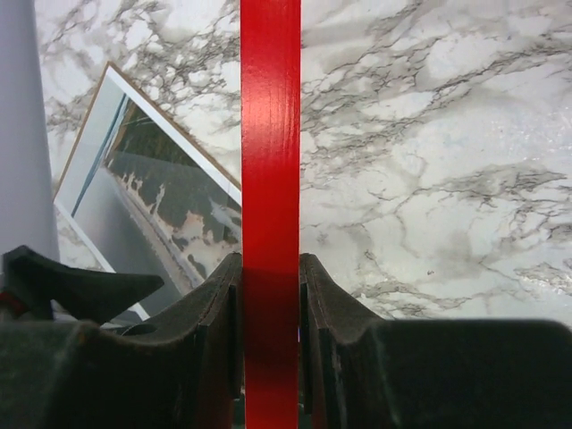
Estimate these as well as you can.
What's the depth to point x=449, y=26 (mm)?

352 millimeters

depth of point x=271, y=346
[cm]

12.3 centimeters

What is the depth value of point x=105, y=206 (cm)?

60.9 centimeters

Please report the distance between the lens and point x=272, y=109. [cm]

11.6 centimeters

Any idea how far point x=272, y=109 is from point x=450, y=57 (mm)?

319 millimeters

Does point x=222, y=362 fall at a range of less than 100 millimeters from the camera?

Yes

